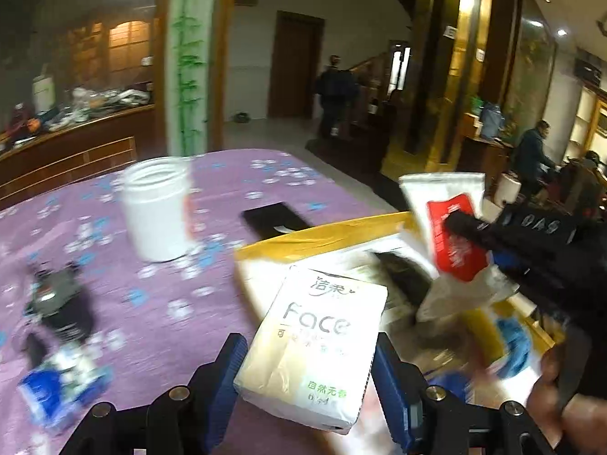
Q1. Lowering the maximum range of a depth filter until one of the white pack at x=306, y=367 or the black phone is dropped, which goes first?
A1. the black phone

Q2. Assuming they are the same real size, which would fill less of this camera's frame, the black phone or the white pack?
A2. the black phone

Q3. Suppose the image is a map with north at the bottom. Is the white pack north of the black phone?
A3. yes

